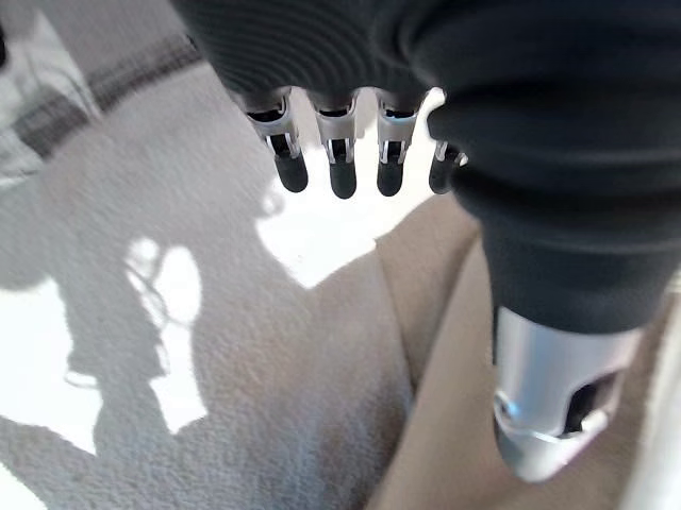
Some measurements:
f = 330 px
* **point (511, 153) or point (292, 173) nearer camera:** point (511, 153)
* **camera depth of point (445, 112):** 0.075 m
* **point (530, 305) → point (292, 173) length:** 0.140 m
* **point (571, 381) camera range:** 0.119 m
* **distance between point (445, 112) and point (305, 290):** 0.288 m
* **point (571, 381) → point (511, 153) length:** 0.094 m
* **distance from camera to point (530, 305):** 0.111 m
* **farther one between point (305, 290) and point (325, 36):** point (305, 290)
